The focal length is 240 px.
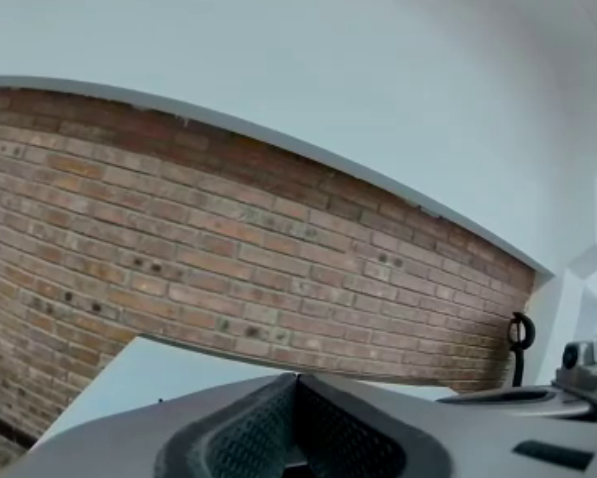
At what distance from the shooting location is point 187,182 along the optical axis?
27.42 inches

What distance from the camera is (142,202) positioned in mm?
661

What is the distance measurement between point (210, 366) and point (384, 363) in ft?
2.117

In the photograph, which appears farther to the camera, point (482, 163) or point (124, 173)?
point (482, 163)

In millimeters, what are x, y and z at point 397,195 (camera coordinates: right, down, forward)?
(369, -163, 876)

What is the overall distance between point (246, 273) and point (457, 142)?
890mm

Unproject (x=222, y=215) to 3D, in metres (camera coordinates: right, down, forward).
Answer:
(-0.230, -0.073, 0.722)

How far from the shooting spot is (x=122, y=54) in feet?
1.692

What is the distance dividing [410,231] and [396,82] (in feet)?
1.766

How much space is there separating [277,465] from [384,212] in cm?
87.1

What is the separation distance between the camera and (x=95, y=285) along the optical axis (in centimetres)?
61.4

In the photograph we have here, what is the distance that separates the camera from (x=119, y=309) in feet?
2.076

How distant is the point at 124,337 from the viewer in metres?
0.632

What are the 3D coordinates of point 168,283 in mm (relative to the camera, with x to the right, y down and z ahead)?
(-391, 132, 676)

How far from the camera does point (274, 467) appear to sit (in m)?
0.075

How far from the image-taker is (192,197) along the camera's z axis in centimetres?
70.0

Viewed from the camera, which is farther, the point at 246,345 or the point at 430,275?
the point at 430,275

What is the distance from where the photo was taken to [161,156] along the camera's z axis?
676mm

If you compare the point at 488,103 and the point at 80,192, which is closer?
the point at 80,192

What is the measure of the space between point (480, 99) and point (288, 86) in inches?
33.66

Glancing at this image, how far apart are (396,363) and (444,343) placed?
0.884 feet
